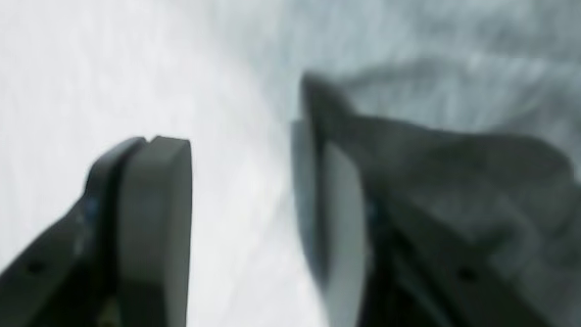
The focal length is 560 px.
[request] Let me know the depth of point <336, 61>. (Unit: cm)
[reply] around 15.3 cm
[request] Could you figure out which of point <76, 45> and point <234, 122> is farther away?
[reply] point <76, 45>
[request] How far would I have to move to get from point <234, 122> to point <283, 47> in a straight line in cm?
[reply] around 3.0 cm
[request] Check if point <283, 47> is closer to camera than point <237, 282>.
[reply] yes
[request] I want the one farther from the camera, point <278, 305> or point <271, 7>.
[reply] point <278, 305>
